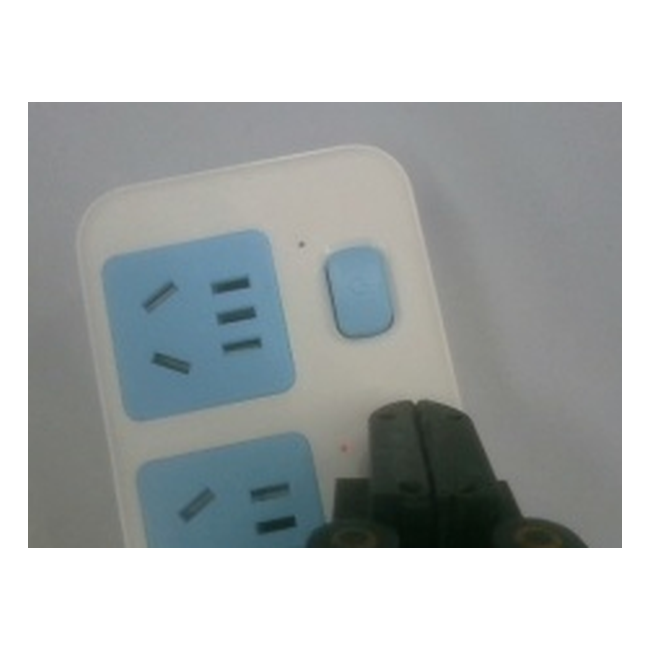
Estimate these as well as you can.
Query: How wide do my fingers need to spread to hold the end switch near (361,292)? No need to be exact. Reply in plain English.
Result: About 1 centimeter across.
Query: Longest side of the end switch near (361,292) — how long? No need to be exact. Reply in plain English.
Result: 2 centimeters.
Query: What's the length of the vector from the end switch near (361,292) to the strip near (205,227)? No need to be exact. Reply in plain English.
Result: Around 3 centimeters, point to point.
